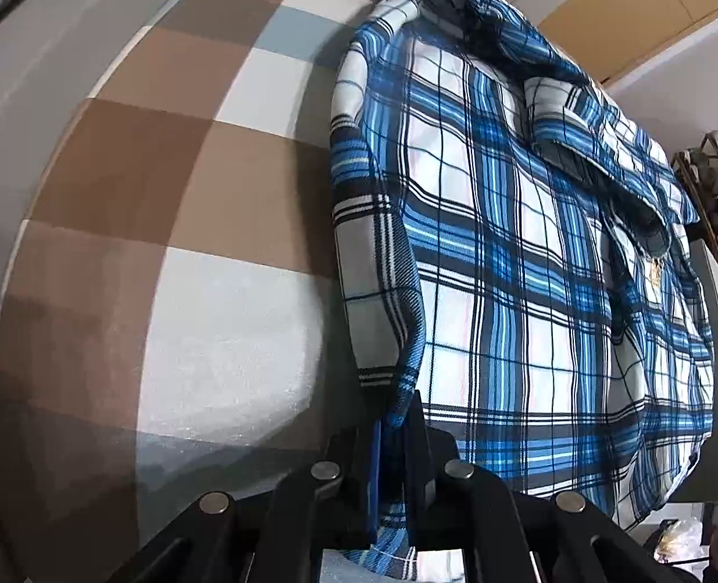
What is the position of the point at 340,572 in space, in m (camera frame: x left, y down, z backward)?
(0.013, 0.138, -0.139)

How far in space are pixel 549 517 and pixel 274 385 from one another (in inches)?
5.21

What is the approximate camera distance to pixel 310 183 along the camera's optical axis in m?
0.204

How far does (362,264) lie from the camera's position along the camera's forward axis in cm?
15.0

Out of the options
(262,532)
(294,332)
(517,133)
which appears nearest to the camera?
(262,532)

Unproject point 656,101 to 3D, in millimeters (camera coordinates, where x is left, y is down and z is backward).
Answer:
(-1885, -1308, -1490)

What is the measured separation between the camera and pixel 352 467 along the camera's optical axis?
8.7cm

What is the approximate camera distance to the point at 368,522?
0.226 ft

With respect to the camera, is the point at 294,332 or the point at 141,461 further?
the point at 294,332

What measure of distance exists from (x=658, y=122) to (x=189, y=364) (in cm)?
261.9

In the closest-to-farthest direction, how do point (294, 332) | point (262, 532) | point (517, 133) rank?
point (262, 532) → point (294, 332) → point (517, 133)

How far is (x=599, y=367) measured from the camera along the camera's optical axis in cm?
24.9

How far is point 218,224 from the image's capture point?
17.6cm

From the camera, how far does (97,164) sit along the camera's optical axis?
15.4 cm

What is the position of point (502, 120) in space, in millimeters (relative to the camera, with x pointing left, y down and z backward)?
(-131, -165, -294)

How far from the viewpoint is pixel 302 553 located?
5.6 cm

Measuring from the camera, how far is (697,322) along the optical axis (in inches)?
16.69

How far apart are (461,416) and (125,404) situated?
17.2cm

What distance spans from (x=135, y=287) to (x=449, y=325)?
16.7cm

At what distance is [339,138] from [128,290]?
5.02 inches

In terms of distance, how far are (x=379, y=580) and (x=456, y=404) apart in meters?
0.108

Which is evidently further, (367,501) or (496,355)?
(496,355)

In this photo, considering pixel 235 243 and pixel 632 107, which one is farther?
pixel 632 107
